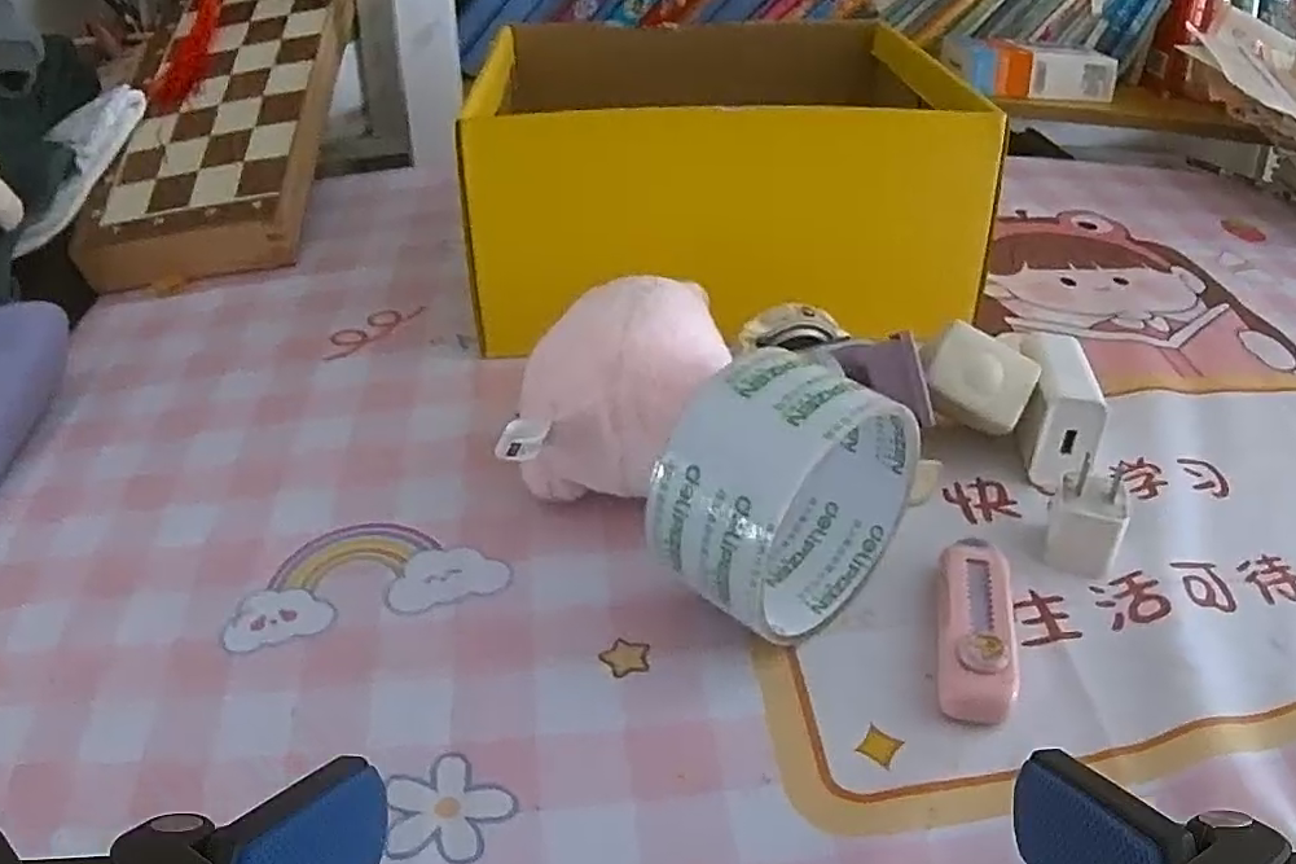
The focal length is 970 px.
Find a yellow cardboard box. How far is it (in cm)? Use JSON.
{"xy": [818, 163], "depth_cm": 39.5}
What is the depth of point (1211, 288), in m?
0.534
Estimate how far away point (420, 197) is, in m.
0.605
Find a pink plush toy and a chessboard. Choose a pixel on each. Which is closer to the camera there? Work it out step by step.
Pink plush toy: at (610, 380), depth ≈ 31.5 cm
Chessboard: at (207, 193), depth ≈ 49.7 cm
Depths: 31.5 < 49.7
Closer: pink plush toy
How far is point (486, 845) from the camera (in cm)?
25.3
